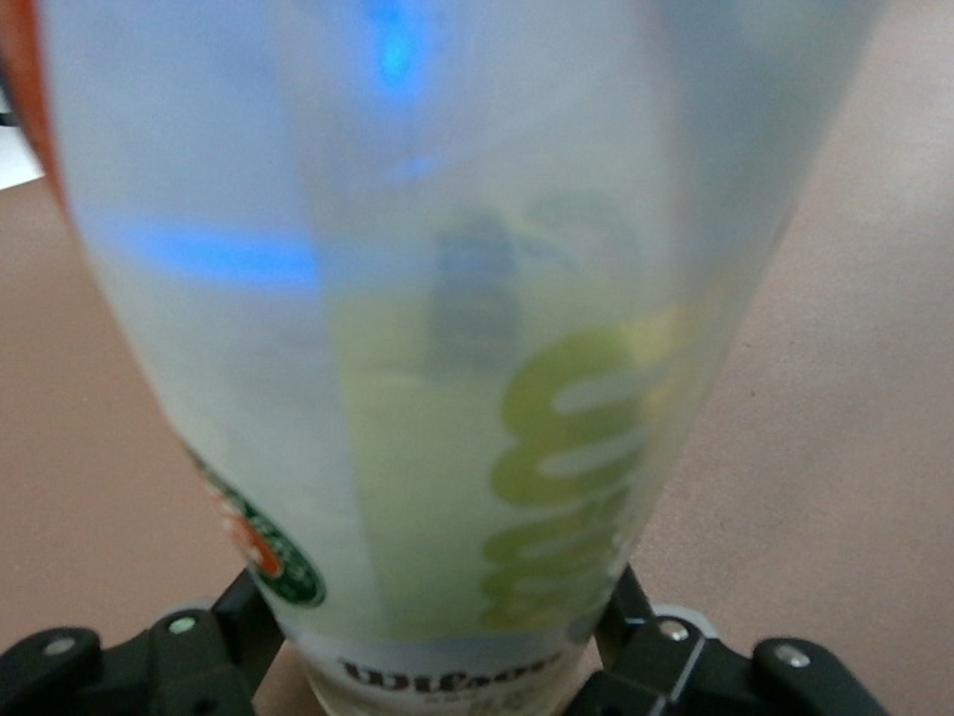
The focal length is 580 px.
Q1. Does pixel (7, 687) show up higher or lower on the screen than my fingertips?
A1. Lower.

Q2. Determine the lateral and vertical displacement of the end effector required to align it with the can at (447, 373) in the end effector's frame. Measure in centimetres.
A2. Right: 0.7 centimetres / up: 7.0 centimetres.

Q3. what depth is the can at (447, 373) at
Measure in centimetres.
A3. Roughly 6.0 centimetres.

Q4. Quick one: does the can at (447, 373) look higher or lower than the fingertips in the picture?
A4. Higher.

